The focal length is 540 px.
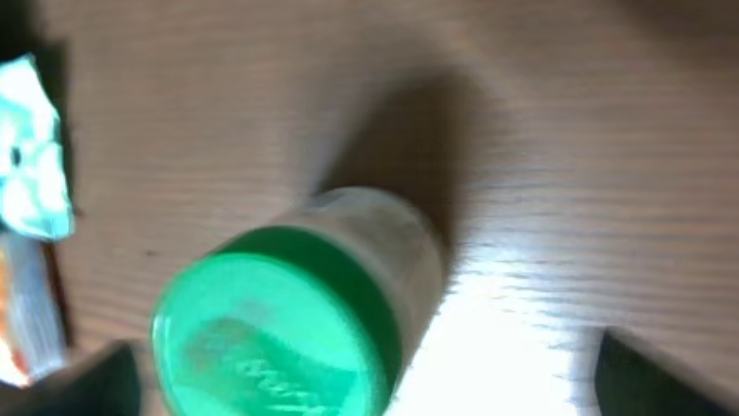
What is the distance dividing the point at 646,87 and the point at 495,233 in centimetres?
6.7

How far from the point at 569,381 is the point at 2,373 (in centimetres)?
25.0

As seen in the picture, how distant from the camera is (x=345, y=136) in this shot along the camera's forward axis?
0.668 ft

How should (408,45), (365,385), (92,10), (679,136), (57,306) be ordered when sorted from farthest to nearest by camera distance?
(57,306) > (92,10) > (408,45) > (679,136) > (365,385)

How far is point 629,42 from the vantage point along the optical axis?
0.547 ft

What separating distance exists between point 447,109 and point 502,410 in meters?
0.12

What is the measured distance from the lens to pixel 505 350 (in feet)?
0.67

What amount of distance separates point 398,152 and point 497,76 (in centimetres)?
4.4

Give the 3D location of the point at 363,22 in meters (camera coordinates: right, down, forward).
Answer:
(-0.002, -0.067, 0.192)

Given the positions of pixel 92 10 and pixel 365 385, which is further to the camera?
pixel 92 10

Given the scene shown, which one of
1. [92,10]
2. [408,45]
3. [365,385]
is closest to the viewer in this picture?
[365,385]

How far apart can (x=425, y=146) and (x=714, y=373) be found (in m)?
0.12

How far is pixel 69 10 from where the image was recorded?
9.12 inches

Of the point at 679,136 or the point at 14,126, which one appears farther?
the point at 14,126

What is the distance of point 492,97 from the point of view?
0.602 ft

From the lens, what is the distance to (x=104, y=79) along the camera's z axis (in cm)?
23.4

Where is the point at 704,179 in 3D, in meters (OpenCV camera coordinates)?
(0.104, -0.009, 0.169)

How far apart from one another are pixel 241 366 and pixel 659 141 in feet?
0.46

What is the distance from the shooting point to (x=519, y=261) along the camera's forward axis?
0.19 meters

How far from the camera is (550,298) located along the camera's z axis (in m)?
0.19

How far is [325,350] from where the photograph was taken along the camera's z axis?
0.13 metres

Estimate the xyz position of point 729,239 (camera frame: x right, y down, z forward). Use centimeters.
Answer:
(11.2, 1.0, 17.1)

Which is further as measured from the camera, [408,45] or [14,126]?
[14,126]
